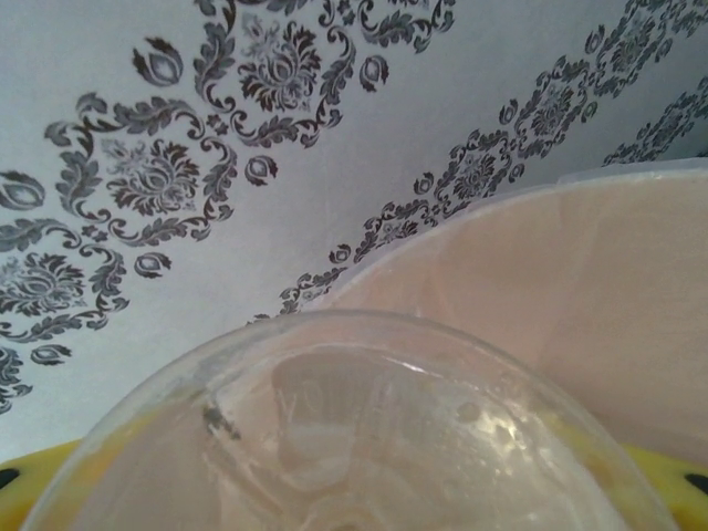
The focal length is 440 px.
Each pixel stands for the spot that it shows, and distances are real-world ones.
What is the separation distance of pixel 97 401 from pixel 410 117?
0.207 m

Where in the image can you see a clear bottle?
[333, 433]

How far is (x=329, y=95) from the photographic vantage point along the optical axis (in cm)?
17.0

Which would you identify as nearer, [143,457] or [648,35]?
[143,457]

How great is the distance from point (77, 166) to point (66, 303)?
6.1cm

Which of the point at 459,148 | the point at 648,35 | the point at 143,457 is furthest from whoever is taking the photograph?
the point at 648,35

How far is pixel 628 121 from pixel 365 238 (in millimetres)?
227

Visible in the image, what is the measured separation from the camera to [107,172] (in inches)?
5.70

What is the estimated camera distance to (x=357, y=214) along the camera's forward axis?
0.226 metres

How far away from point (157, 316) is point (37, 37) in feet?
0.397

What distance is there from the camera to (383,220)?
0.791ft

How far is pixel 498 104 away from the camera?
8.92 inches

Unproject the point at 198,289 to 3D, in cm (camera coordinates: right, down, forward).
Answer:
(-6.9, 0.9, 20.3)

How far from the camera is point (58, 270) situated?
0.523ft

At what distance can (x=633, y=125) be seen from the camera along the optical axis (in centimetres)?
32.1

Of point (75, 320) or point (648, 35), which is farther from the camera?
point (648, 35)

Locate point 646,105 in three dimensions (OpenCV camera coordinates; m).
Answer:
(0.217, -0.118, 0.312)

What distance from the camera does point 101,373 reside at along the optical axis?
206mm
